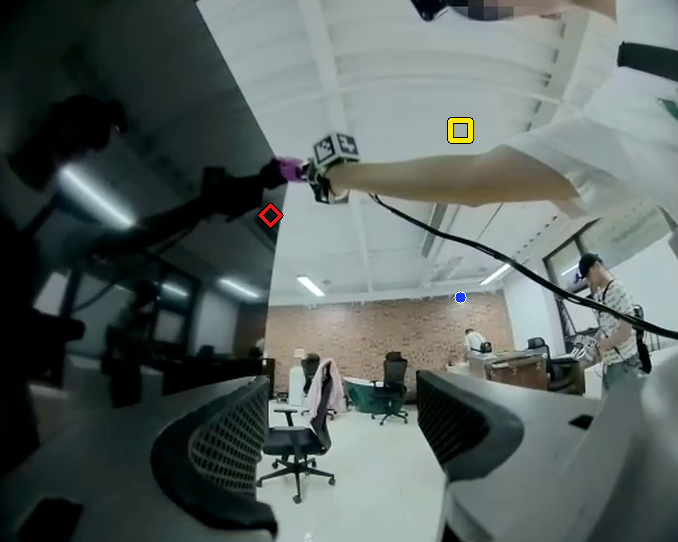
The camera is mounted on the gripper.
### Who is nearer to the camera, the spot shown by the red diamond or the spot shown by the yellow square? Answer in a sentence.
Of the spot shown by the red diamond and the spot shown by the yellow square, the lower depth value goes to the spot shown by the red diamond.

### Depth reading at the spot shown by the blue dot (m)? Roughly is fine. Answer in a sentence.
Judging by eye, the spot shown by the blue dot is 4.3 meters from the camera.

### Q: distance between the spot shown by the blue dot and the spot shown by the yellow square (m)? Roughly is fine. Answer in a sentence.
The direct distance between the spot shown by the blue dot and the spot shown by the yellow square works out to 4.0 meters.

